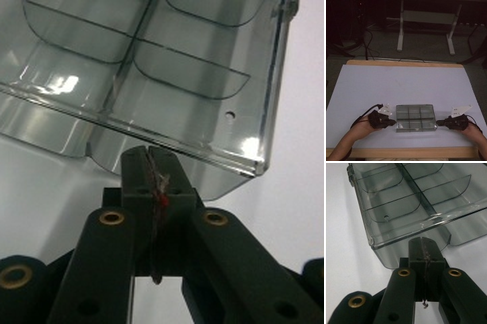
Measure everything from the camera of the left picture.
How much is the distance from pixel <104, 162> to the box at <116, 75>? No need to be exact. 6 cm.
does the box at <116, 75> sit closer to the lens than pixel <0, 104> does No.
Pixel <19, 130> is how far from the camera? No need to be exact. 12 cm.
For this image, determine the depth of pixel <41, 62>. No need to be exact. 15 cm.
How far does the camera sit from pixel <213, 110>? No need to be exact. 16 cm.
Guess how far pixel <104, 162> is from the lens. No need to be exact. 13 cm.
